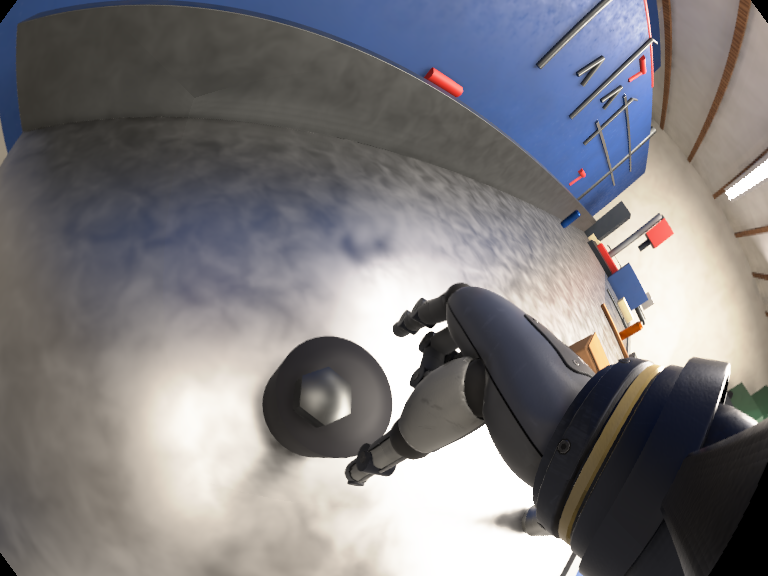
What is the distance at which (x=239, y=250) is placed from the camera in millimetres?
320

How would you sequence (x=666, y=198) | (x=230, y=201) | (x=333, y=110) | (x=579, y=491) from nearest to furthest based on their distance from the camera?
(x=579, y=491)
(x=230, y=201)
(x=333, y=110)
(x=666, y=198)

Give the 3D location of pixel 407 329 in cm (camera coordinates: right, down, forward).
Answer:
(1.7, 3.0, 20.4)

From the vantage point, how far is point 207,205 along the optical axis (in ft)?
1.06

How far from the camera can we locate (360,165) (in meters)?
0.59

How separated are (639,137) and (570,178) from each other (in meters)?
1.12

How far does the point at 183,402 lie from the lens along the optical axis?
0.20 m

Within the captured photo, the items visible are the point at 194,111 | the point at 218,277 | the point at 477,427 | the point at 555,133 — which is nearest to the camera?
the point at 477,427

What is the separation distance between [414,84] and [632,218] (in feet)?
17.37

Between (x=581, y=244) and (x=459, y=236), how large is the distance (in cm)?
212.9

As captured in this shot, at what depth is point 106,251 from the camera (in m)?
0.21

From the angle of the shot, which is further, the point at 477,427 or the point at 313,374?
the point at 313,374

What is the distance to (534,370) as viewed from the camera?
0.07m

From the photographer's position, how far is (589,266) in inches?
68.98

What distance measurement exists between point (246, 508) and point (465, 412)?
24.0 cm

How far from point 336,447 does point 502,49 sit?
1283 mm

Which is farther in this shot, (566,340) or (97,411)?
(566,340)

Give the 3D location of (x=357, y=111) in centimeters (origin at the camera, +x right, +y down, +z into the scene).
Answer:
(-6.1, -40.5, 55.6)

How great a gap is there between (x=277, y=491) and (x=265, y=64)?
63.1 cm

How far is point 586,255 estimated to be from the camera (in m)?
1.93

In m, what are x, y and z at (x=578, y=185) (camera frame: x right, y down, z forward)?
(1.992, -1.050, 2.266)

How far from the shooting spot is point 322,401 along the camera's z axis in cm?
17.7
